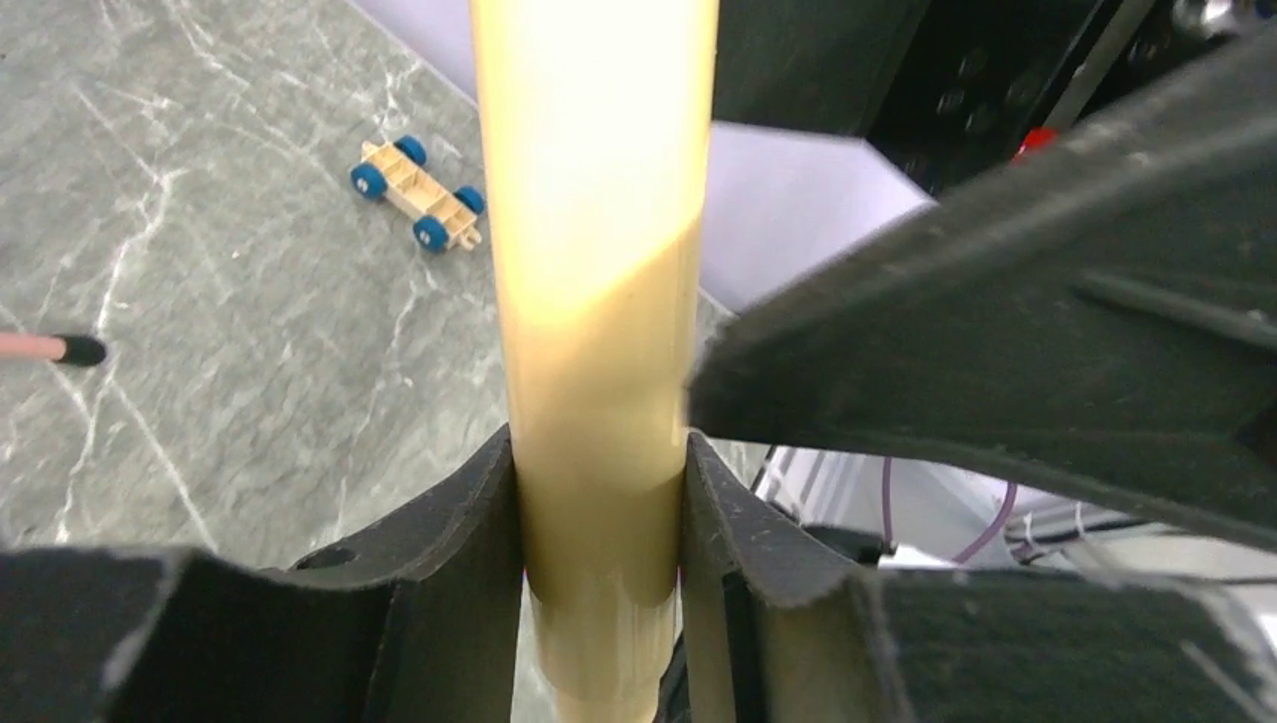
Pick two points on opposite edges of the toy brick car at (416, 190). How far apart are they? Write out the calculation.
Actual size: about 12.0 cm
Edge pixels: (363, 143), (476, 243)
Apparent size = sqrt((476 - 363)^2 + (243 - 143)^2) = 151 px
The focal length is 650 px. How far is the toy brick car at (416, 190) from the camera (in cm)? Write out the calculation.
Distance = focal length * actual size / apparent size = 650 * 12.0 / 151 = 51.7 cm
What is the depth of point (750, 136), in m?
0.549
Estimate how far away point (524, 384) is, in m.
0.103
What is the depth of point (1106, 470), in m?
0.072
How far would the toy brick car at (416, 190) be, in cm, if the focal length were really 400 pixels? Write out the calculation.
Distance = focal length * actual size / apparent size = 400 * 12.0 / 151 = 31.8 cm
